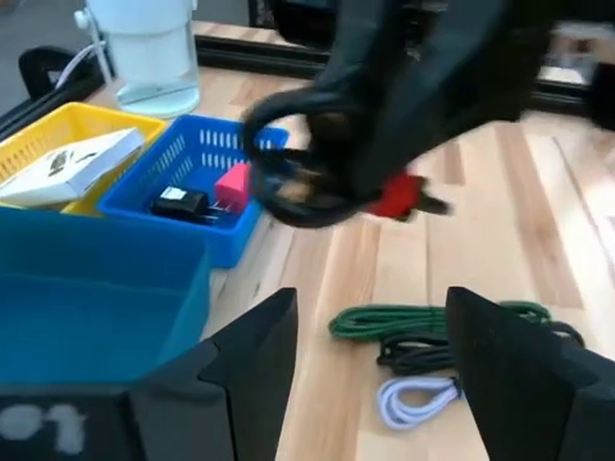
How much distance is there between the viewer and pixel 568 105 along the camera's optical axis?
58.1 centimetres

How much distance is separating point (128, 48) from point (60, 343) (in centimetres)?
33.3

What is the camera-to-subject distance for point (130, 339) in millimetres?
302

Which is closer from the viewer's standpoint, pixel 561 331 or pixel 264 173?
pixel 264 173

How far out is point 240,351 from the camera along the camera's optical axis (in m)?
0.07

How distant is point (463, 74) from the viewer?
0.12m

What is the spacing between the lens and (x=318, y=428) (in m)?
0.26

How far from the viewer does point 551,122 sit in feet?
1.85

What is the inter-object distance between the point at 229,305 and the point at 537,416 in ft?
0.93

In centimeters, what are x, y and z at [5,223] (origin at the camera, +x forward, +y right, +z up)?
(31.1, -21.5, 0.5)

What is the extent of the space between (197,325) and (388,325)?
13.5 centimetres

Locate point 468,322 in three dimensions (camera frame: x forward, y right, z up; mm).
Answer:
(88, 35, -20)

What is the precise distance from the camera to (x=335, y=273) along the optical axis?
354mm

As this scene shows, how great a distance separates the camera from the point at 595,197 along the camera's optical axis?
1.442 feet

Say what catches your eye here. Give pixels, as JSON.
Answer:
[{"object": "red band", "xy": [400, 196]}]

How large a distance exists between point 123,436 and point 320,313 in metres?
0.29

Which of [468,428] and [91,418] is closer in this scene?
[91,418]

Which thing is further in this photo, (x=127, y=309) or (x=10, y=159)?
(x=10, y=159)
